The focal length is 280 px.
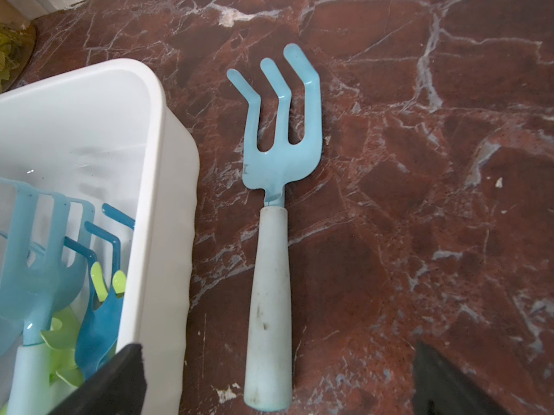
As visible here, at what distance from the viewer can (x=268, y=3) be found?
255 millimetres

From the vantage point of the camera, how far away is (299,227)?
0.618 ft

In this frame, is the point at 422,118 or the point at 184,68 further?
the point at 184,68

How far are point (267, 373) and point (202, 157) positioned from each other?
0.154 metres

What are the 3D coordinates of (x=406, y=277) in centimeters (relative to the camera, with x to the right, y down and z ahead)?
(7.3, 3.6, 16.1)

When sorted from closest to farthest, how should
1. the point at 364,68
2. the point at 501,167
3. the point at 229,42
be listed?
the point at 501,167 < the point at 364,68 < the point at 229,42

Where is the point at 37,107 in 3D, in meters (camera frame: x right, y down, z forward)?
(-0.187, -0.073, 0.215)

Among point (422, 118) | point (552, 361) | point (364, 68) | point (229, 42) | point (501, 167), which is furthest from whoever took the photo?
point (229, 42)

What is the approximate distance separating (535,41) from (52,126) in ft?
1.173

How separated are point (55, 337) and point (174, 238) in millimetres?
110

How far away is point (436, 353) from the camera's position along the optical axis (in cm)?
8.7

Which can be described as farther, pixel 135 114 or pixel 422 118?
pixel 135 114

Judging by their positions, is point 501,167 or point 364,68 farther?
point 364,68

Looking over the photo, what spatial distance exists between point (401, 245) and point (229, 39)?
0.225m

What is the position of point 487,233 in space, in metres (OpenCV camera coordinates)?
(0.115, 0.013, 0.155)

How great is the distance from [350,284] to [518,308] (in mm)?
81

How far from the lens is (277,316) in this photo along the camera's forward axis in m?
0.156

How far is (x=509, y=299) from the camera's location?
0.473ft

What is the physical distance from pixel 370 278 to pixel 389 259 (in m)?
0.015

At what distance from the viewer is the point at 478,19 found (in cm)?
18.9

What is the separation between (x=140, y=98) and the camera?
0.193m

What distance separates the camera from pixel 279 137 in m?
0.204

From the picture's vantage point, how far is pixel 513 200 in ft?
0.509
